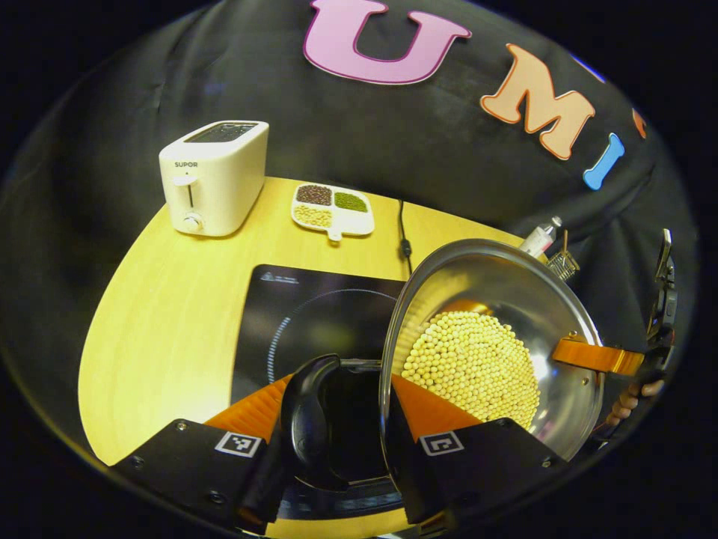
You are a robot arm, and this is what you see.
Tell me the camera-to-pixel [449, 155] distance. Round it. 46 cm
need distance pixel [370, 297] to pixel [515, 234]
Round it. 68 cm
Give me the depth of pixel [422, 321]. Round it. 19 cm
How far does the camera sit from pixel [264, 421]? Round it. 8 cm
